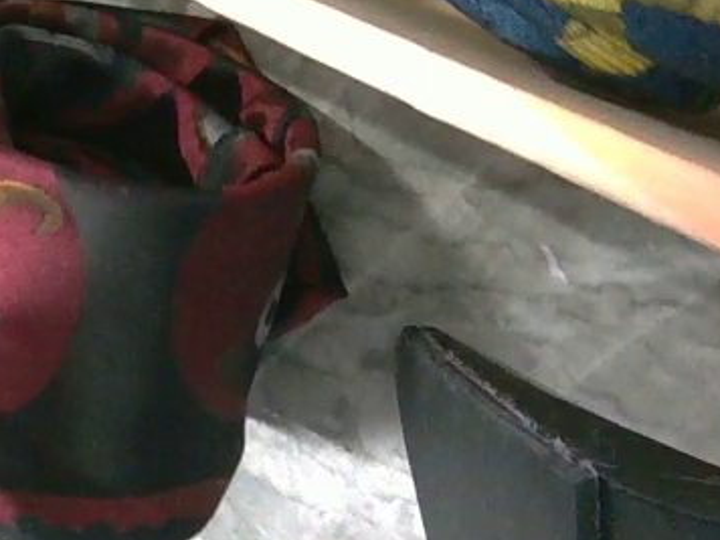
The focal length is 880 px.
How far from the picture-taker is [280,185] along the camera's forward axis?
123mm

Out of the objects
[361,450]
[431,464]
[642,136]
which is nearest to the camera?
[642,136]

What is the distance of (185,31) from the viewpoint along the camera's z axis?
0.171m

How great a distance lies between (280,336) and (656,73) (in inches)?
3.94

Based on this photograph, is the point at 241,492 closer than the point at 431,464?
No

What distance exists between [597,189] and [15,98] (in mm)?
119

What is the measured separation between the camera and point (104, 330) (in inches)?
4.70

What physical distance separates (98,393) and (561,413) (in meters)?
0.063

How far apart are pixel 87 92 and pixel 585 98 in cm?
10.6

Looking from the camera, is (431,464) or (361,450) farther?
(361,450)

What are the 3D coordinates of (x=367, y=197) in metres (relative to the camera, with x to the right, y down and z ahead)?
(0.001, -0.013, 0.161)

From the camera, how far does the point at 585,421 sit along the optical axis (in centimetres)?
10.5

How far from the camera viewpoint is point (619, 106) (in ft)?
0.334

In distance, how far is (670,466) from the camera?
0.300 feet

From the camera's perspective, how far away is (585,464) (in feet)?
0.296

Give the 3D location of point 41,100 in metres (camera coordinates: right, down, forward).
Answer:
(-0.064, -0.034, 0.167)

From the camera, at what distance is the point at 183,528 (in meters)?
0.143
